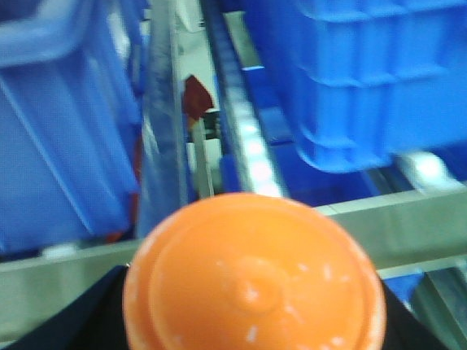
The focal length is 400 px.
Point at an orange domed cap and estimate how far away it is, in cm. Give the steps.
Pixel: (255, 282)
Edge pixels: (124, 290), (381, 290)
Size in pixels = 381 - 124 = 257 px
Real size ≈ 5.2 cm
Depth = focal length × real size / size in pixels = 400 × 5.2 / 257 = 8.1 cm
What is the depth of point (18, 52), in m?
0.208
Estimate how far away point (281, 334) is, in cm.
7.3
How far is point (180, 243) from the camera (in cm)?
8.6
